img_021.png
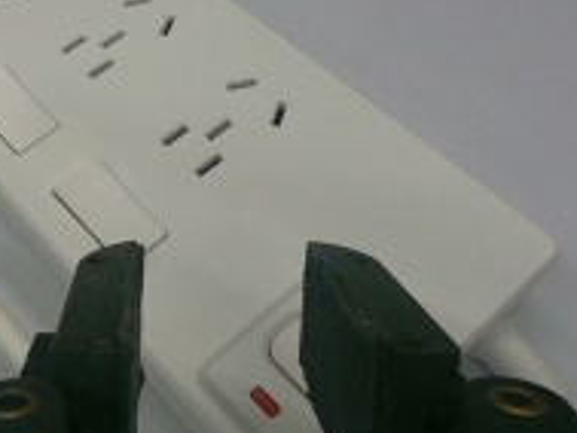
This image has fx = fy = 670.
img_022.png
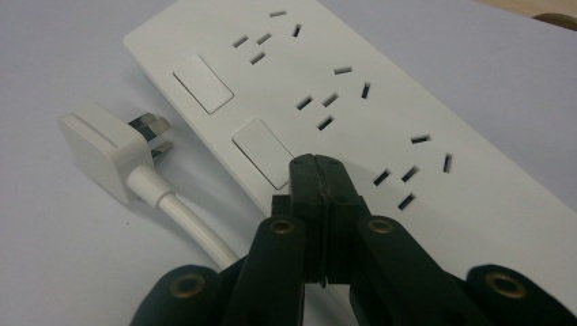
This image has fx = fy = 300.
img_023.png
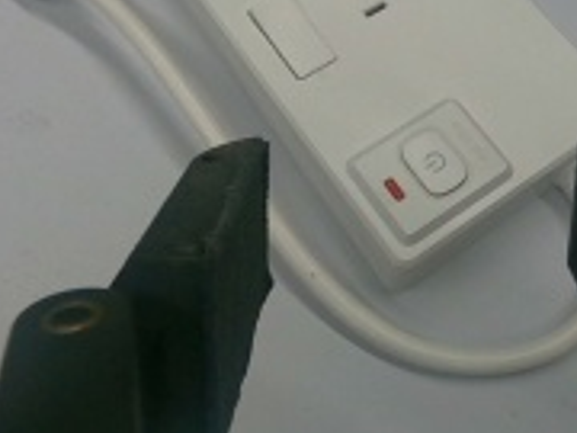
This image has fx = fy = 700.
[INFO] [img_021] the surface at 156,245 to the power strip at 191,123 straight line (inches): 1.4
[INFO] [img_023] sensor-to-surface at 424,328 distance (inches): 7.8
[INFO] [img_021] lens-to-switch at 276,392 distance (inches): 5.2
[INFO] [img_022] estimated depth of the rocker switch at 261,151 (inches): 4.7
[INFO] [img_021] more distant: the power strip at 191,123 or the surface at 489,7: surface at 489,7
